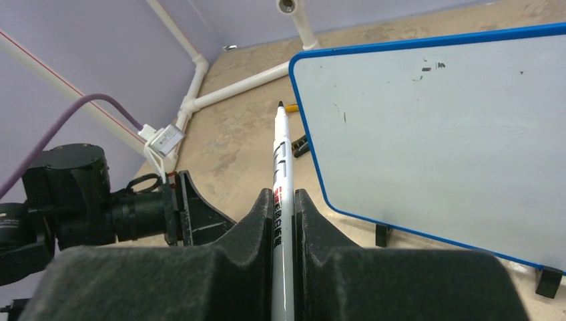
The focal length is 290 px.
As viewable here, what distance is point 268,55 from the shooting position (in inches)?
29.68

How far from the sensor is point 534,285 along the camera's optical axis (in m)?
0.269

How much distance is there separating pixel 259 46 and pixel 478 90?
0.705m

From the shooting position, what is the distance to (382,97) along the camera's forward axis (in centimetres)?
24.2

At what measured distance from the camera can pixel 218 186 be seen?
551mm

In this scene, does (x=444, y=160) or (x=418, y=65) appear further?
(x=444, y=160)

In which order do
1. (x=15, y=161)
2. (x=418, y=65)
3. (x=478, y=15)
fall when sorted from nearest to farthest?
(x=418, y=65), (x=478, y=15), (x=15, y=161)

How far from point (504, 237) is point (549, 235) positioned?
32 millimetres

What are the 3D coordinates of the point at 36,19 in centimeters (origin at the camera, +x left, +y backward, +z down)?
(49.2, -55.9, -28.3)

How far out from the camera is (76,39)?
615 mm

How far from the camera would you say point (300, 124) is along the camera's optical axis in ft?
1.776

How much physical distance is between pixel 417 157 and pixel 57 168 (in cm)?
33.4

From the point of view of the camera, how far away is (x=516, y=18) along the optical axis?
0.453m

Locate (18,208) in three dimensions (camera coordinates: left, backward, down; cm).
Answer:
(28.3, -30.0, 4.6)

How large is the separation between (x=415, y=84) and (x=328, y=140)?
0.112 meters

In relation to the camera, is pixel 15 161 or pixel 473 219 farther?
pixel 15 161

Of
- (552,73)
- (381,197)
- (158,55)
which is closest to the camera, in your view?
(552,73)

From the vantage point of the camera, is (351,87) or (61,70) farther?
(61,70)

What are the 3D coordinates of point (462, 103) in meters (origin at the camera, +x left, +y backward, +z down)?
(-0.124, -0.204, -0.043)

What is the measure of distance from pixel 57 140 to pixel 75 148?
1.312 feet

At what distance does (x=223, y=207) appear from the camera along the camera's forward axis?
51.4cm

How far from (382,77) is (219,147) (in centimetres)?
44.9

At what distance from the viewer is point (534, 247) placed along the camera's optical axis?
0.807ft
